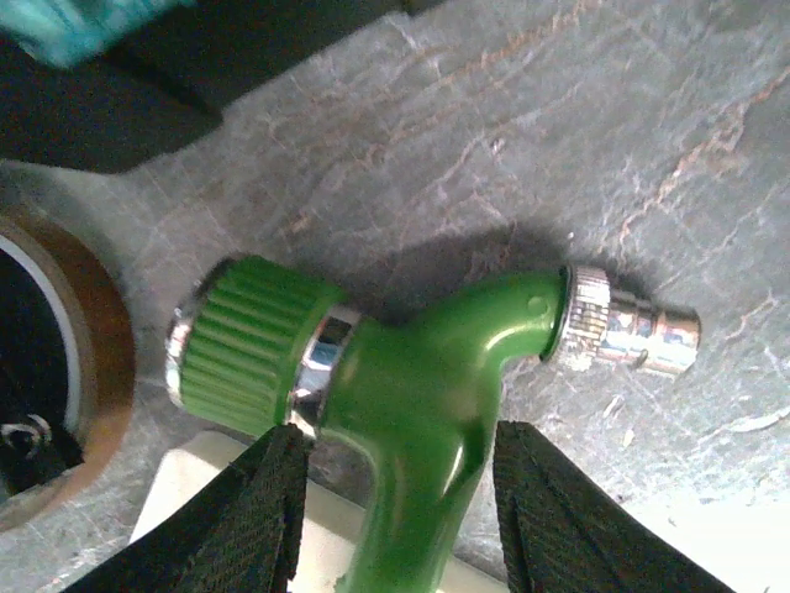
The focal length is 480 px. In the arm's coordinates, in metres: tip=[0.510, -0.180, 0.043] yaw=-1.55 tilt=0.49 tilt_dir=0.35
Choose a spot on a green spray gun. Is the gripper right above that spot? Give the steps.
Green spray gun: pixel (269, 349)
Spot straight below the gripper: (406, 471)
Error right in the picture ~ -0.027 m
Error up in the picture ~ 0.025 m
Picture right, in the arm's axes = (cos(yaw), sin(yaw)) = (cos(-1.55), sin(-1.55)) = (0.021, -1.000)
Picture up, in the arm's axes = (-sin(yaw), cos(yaw)) = (1.000, 0.021)
Move = error right * picture right + error up * picture up = -0.027 * (0.021, -1.000) + 0.025 * (1.000, 0.021) = (0.024, 0.028) m
Target = tip + move = (0.510, -0.180) + (0.024, 0.028) = (0.534, -0.152) m
Length of the move = sqrt(0.024**2 + 0.028**2) = 0.037 m
Lined up (within 0.02 m)? 0.037 >= 0.02, so no
